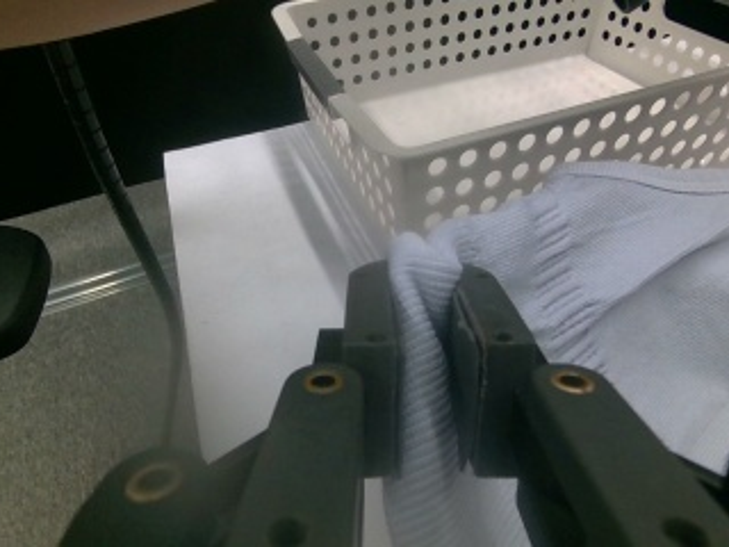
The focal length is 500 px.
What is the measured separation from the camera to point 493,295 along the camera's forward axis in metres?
0.092

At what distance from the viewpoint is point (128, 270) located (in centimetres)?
130.4

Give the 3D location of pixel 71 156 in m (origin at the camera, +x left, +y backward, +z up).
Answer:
(0.720, -1.224, 0.289)

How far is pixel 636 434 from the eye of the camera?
0.192 feet

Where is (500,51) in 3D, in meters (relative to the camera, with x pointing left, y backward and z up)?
(-0.113, -0.409, 0.185)

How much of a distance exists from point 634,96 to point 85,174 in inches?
52.87

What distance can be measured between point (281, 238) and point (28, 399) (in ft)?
3.419

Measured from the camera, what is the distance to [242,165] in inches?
13.98

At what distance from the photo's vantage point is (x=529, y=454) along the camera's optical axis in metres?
0.068

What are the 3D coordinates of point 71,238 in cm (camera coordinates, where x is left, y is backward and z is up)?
(83.1, -141.5, 10.0)

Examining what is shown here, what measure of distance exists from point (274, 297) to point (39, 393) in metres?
1.051

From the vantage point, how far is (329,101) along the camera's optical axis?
240 millimetres

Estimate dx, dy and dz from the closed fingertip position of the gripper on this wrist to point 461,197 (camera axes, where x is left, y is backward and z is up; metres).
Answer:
(-0.035, -0.120, 0.042)

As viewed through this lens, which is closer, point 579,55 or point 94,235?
point 579,55

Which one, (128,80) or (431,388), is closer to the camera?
(431,388)

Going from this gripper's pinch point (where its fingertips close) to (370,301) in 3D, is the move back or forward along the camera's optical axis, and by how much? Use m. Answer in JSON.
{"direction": "back", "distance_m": 0.020}

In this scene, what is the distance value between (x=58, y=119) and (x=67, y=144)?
0.065 meters

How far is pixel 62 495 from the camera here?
90.2 centimetres

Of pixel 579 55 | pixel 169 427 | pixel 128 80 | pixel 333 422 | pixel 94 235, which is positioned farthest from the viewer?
pixel 94 235

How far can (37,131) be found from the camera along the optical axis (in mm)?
1160

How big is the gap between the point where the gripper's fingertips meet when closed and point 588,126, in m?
0.167

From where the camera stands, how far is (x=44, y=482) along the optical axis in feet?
3.027

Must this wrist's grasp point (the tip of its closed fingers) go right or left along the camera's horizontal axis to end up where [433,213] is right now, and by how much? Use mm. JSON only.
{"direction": "right", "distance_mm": 22}

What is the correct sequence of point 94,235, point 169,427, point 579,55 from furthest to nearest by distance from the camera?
point 94,235, point 169,427, point 579,55

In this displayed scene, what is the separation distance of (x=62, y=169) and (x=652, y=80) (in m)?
1.307

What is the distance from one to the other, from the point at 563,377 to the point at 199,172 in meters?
0.328

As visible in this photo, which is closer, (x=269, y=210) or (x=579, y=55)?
(x=269, y=210)
